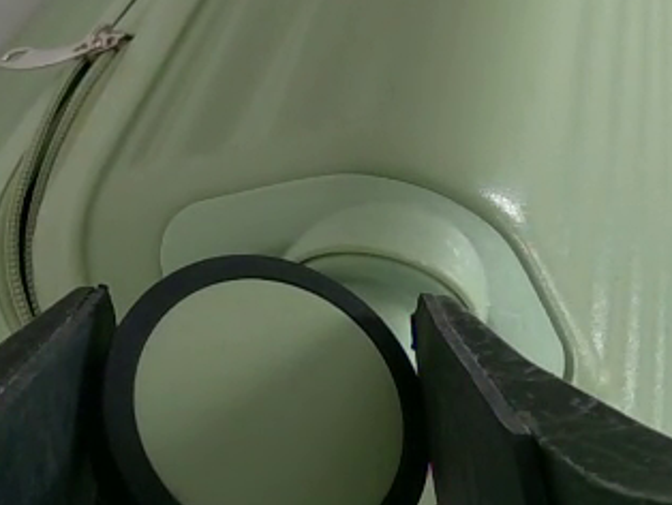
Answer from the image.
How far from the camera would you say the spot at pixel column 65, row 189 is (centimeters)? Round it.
Roughly 20 centimeters from the viewpoint.
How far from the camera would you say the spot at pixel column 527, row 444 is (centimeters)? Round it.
Roughly 8 centimeters from the viewpoint.
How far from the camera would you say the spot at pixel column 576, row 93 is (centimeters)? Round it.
Roughly 23 centimeters from the viewpoint.
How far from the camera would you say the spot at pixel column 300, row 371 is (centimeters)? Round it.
Roughly 12 centimeters from the viewpoint.
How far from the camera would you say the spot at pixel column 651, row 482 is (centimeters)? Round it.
Roughly 7 centimeters from the viewpoint.
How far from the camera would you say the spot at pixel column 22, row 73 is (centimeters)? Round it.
Roughly 26 centimeters from the viewpoint.
